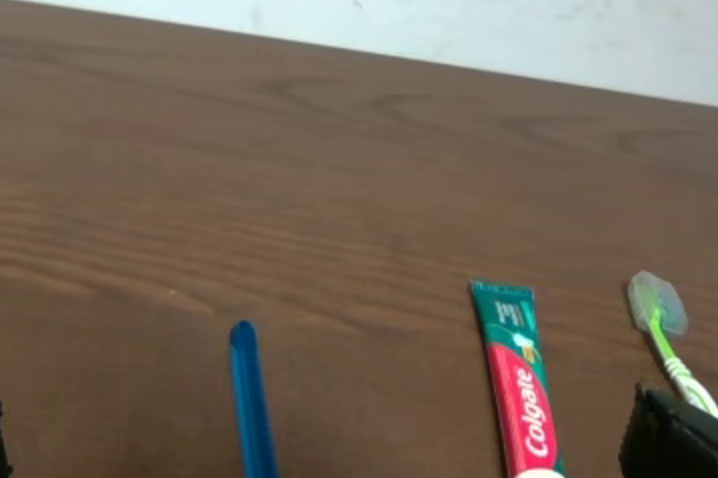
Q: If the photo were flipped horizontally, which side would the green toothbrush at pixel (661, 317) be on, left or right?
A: left
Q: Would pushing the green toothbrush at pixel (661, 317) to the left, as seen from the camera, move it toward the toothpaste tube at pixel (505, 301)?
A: yes
